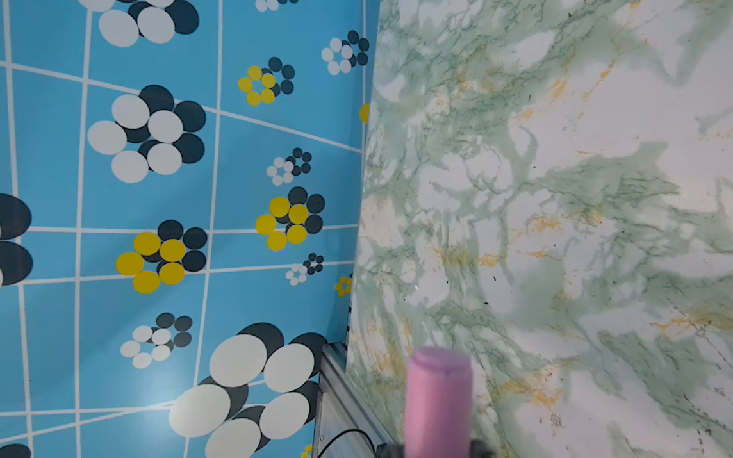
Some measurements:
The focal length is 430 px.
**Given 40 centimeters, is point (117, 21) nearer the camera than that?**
No.

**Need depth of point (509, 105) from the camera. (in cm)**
~33.7 centimeters.

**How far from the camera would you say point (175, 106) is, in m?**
~0.551 meters.

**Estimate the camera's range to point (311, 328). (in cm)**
~70.7 centimeters.

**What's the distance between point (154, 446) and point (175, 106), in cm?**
~43.7 centimeters.

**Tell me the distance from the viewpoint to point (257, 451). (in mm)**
~722 millimeters.

